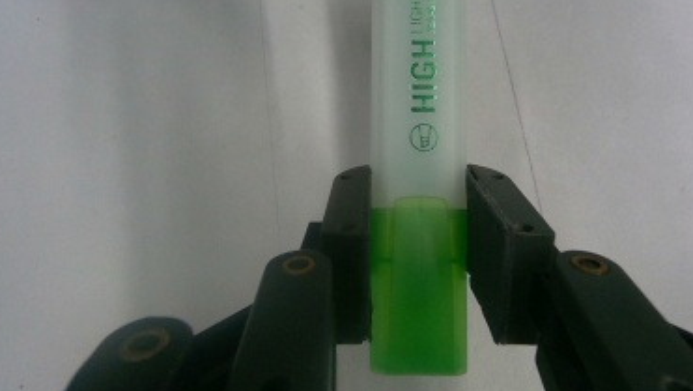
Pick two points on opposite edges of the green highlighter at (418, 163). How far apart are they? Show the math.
True size ≈ 1.9 cm
Edges: (372, 163), (464, 163)
Apparent size = 464 - 372 = 92 px
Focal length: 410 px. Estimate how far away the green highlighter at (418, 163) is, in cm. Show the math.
Distance = focal length · true size / apparent size = 410 · 1.9 / 92 = 8.5 cm
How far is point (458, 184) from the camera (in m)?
0.085
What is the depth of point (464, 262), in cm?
8.5
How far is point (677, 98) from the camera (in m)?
0.154
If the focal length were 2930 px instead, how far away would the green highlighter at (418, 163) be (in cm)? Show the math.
Distance = focal length · true size / apparent size = 2930 · 1.9 / 92 = 60.5 cm
